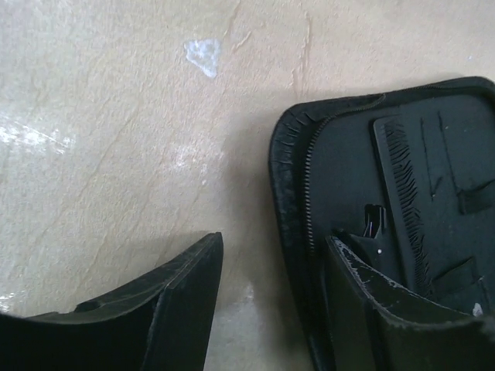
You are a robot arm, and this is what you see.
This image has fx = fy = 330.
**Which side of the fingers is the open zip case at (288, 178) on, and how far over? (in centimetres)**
0.7 cm to the right

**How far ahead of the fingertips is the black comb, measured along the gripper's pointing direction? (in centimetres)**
roughly 4.7 cm

